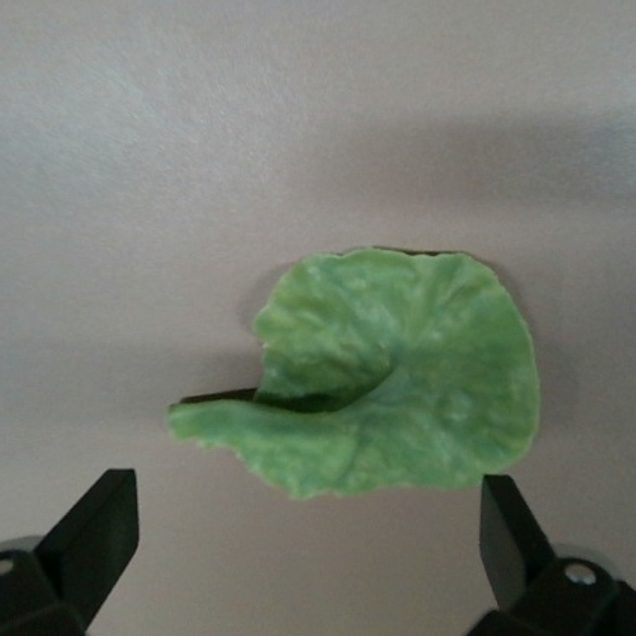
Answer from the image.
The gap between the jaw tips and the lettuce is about 7.9 centimeters.
